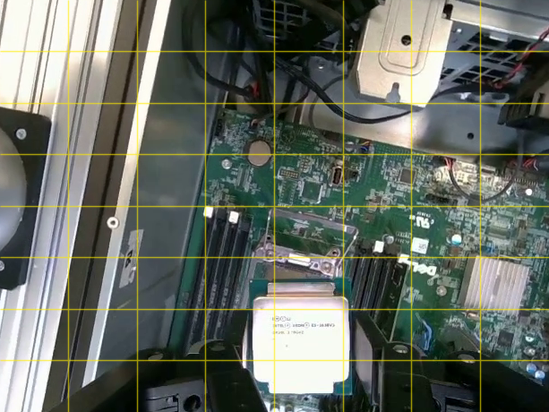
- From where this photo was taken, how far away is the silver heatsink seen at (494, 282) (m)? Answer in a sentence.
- It's 0.277 m away.
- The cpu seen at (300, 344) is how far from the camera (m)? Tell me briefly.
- 0.138 m.
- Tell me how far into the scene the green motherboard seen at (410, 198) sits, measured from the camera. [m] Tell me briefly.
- Estimated at 0.288 m.
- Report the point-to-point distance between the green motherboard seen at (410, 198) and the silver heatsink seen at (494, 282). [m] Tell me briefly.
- roughly 0.093 m
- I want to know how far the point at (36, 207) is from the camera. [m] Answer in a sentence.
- The point at (36, 207) sits about 0.319 m away.
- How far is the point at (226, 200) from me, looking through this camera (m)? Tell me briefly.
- Roughly 0.293 m.
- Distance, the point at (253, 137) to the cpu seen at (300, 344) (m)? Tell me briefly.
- approx 0.191 m
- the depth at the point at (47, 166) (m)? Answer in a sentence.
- It's 0.321 m away.
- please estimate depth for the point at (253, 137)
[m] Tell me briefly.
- Somewhere near 0.291 m.
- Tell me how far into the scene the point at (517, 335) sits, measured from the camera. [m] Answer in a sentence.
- Its depth is about 0.289 m.
